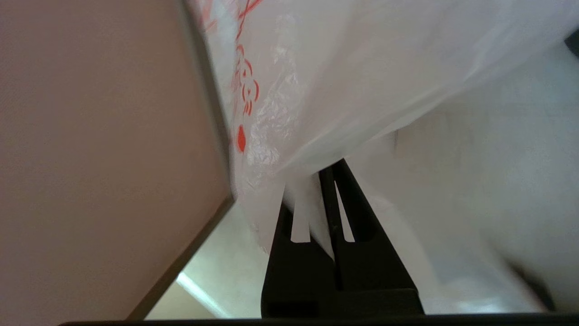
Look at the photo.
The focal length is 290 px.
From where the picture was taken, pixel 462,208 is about 46.4 centimeters away.
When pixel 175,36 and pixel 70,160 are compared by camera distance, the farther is pixel 175,36.
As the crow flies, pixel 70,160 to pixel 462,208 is 53.6 centimeters.
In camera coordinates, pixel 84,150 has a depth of 32.9 centimeters.
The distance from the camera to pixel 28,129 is 27.7 centimeters.
